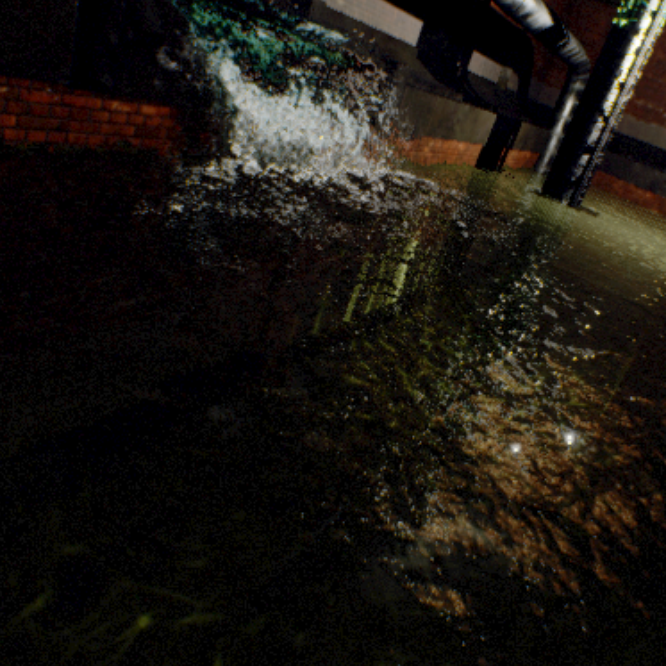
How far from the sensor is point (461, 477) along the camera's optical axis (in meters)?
9.06

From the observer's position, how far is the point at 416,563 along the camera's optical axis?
7541 mm

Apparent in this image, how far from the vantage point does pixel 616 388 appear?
9723 mm

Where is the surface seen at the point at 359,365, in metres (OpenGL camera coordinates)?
(0.55, -0.56, -10.35)

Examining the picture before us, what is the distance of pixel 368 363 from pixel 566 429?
3.83 m

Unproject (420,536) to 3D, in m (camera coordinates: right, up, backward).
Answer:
(1.26, -2.79, -7.94)

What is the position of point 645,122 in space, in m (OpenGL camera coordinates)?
(11.11, 7.49, -18.41)

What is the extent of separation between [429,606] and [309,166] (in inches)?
227

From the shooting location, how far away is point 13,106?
14.6 ft

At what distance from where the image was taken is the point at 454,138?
1046 centimetres

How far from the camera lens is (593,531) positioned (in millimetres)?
8494

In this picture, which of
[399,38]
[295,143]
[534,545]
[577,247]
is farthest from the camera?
[577,247]

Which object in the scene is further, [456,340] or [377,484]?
[456,340]

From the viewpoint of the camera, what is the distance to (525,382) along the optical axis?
12245mm

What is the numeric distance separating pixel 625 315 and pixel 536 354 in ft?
20.1

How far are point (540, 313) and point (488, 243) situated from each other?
2888mm

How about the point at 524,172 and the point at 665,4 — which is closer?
the point at 665,4

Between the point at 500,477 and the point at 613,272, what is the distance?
12268mm

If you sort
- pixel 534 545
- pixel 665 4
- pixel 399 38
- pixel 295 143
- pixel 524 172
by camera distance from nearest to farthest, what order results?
pixel 295 143 < pixel 534 545 < pixel 665 4 < pixel 399 38 < pixel 524 172

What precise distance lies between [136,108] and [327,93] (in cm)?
272

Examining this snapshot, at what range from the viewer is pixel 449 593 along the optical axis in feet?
23.8

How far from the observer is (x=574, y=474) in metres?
9.36

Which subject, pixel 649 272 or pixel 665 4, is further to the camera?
pixel 649 272
